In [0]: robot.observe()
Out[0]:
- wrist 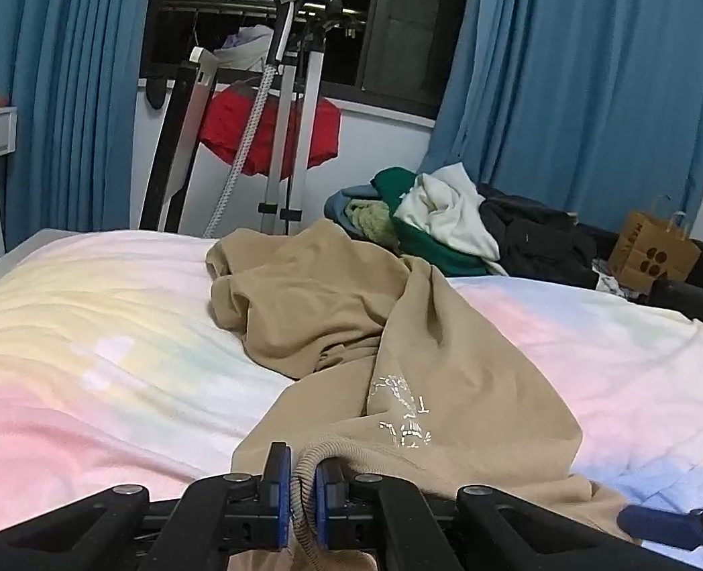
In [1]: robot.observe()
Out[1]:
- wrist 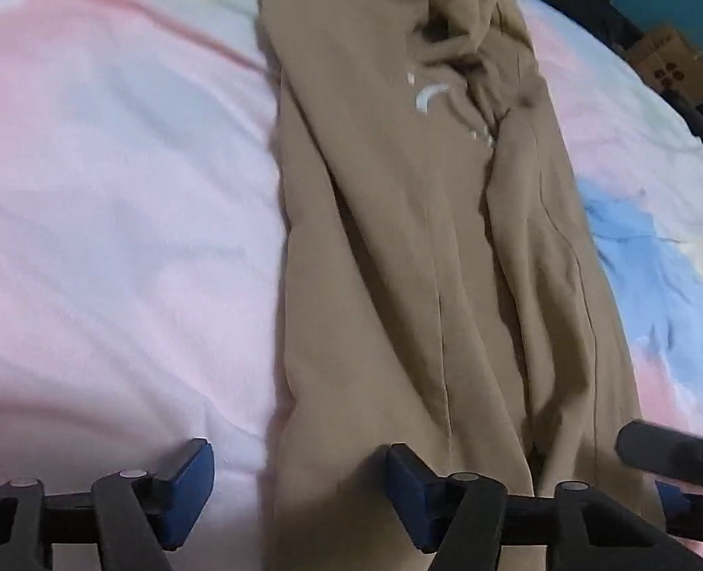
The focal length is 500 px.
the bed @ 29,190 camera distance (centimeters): 16.8
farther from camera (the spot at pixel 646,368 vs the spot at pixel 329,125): spot at pixel 646,368
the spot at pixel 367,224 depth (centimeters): 21.7
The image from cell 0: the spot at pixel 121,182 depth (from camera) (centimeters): 165.0
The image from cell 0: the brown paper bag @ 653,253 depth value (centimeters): 170.5
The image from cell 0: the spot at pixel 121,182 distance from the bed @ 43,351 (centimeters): 148.9
